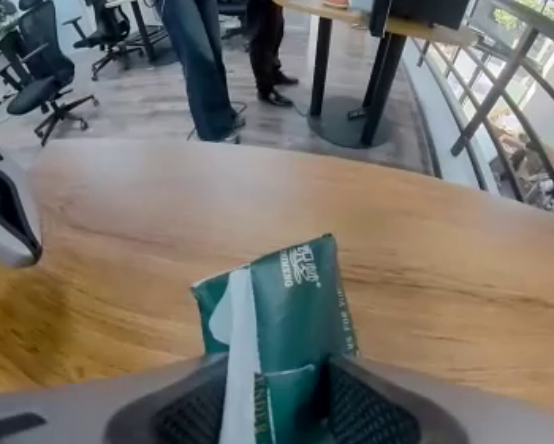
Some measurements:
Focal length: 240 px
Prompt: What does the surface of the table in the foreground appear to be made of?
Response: It appears to be made of wood or a wood-effect laminate.

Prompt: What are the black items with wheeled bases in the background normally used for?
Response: They are office chairs, normally used for sitting at a desk.

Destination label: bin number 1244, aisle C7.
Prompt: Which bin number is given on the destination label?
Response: Bin number 1244.

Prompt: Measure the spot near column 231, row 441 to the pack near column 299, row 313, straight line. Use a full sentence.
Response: Taking depth into account, the spot near column 231, row 441 and the pack near column 299, row 313 are 6.5 centimetres apart.

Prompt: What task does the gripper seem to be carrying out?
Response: Grasping a green packet.

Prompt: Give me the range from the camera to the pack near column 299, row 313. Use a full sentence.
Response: From the viewpoint of this photo, the pack near column 299, row 313 is 9.5 centimetres away.

